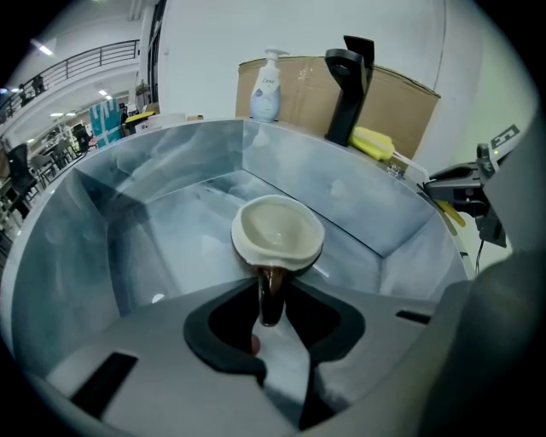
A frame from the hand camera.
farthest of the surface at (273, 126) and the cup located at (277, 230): the surface at (273, 126)
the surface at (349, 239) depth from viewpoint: 8.7 inches
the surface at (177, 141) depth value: 7.0 inches
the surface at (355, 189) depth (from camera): 7.3 inches
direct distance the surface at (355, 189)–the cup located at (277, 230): 5.6 inches
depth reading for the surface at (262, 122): 9.4 inches
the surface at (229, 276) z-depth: 5.5 inches
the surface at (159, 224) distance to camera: 6.5 inches
